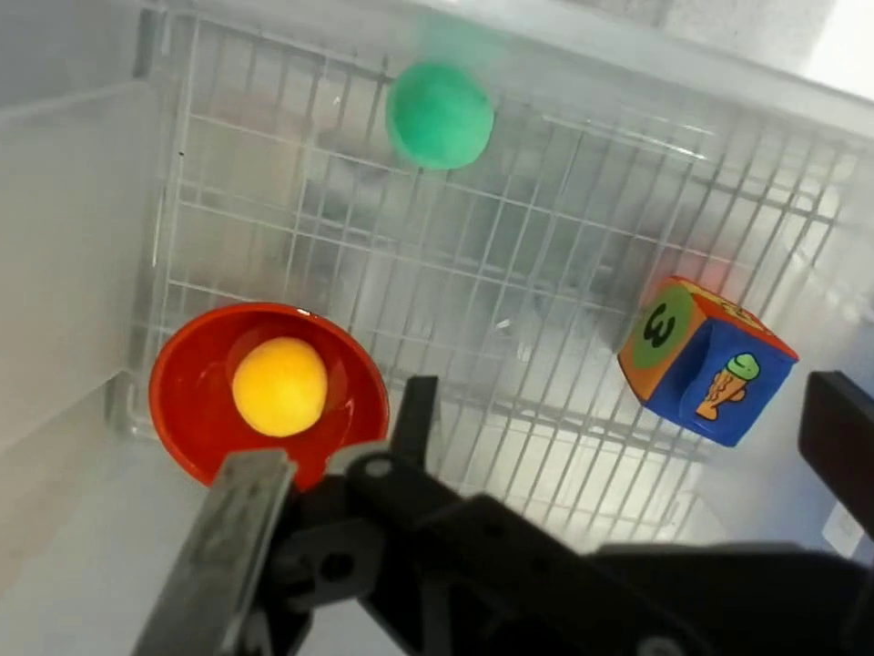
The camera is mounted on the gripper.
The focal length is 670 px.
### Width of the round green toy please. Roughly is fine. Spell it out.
six centimetres

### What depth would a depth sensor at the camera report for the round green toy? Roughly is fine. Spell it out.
thirty-eight centimetres

